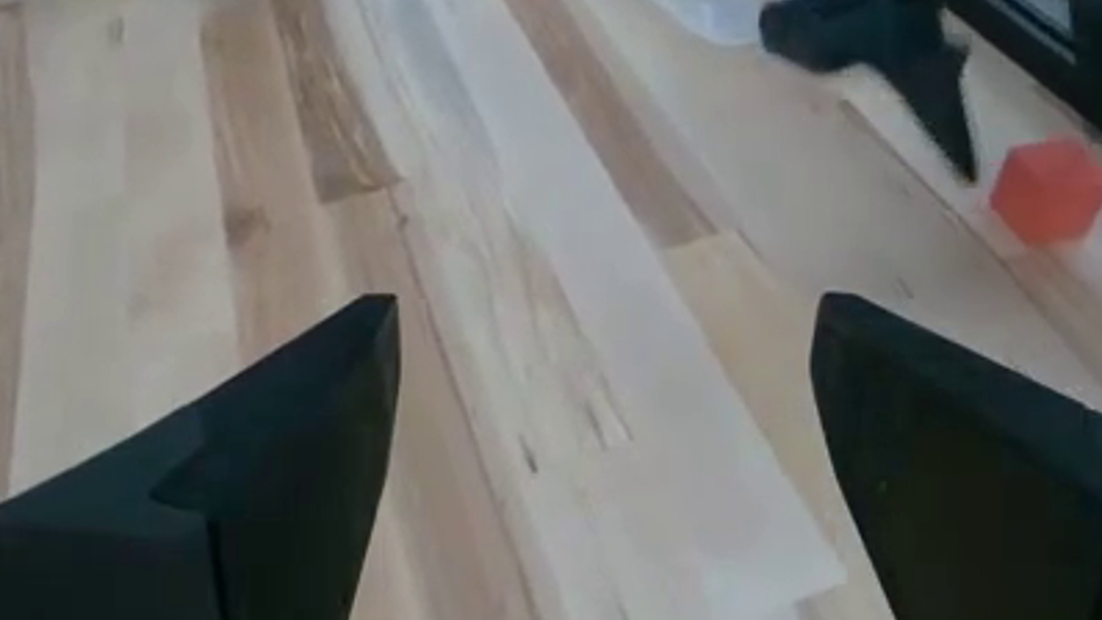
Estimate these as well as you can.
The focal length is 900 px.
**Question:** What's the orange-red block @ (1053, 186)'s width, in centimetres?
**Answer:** 4.6

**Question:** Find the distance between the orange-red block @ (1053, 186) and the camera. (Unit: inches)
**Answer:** 14.4

